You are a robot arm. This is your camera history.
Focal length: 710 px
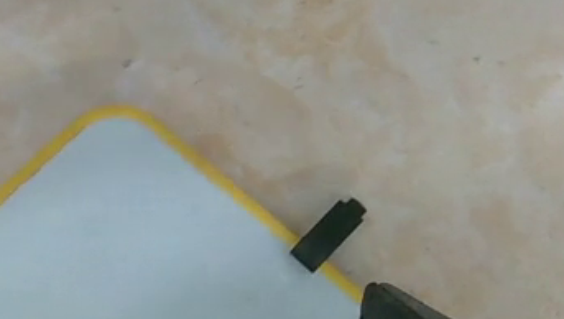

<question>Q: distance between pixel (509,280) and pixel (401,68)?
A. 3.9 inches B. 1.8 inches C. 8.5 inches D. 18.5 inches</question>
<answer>A</answer>
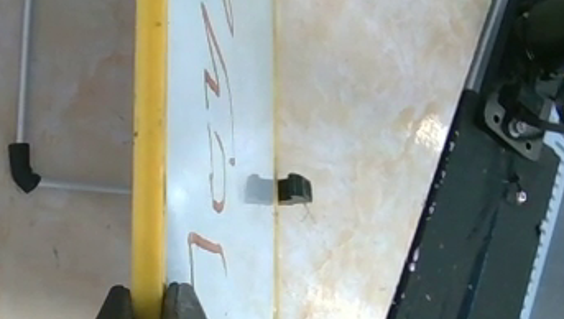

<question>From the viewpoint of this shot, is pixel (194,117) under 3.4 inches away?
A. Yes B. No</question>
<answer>B</answer>
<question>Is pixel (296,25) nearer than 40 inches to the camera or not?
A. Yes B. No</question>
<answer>A</answer>
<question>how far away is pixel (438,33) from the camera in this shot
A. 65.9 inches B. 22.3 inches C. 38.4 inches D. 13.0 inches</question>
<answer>B</answer>
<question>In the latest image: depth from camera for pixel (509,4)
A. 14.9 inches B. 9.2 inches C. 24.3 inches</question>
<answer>C</answer>
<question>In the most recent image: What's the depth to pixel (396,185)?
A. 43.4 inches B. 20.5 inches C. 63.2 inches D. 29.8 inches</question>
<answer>B</answer>
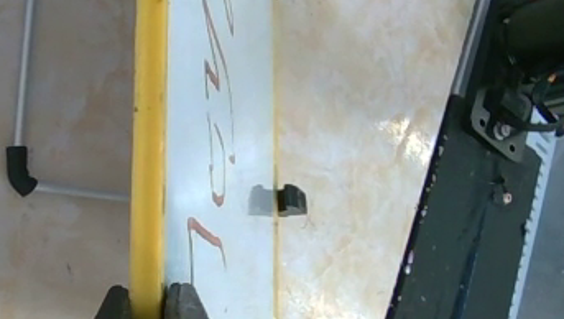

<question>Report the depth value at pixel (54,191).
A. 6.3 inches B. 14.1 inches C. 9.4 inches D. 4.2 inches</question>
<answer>B</answer>
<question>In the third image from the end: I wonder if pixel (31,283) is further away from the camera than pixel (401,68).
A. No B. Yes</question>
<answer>A</answer>
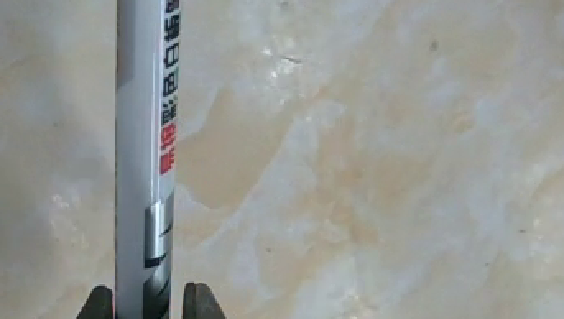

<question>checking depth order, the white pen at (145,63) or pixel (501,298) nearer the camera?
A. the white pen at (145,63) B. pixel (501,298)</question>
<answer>A</answer>
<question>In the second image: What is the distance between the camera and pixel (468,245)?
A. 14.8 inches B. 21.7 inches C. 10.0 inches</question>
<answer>B</answer>
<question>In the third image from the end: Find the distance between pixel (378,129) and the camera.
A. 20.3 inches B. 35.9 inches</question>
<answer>A</answer>
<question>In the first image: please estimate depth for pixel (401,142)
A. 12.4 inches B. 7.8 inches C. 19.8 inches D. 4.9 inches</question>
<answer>A</answer>
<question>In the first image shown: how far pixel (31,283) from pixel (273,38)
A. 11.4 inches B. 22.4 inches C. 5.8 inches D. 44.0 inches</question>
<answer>C</answer>
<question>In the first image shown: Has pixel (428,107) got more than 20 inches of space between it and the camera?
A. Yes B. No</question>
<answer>B</answer>
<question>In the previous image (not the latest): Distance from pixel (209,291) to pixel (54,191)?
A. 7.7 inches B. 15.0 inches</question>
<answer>A</answer>
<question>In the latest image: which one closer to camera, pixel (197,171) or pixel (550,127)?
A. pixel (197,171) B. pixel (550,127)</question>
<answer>A</answer>
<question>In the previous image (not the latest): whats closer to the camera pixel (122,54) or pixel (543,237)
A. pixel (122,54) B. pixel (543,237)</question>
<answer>A</answer>
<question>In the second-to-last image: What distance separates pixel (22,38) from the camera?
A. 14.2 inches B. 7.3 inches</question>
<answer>A</answer>
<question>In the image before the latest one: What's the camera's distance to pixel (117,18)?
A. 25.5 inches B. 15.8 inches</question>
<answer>B</answer>
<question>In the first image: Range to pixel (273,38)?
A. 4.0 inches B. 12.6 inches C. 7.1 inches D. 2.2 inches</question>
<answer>B</answer>
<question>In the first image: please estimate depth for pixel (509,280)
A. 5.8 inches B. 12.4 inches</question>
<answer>B</answer>
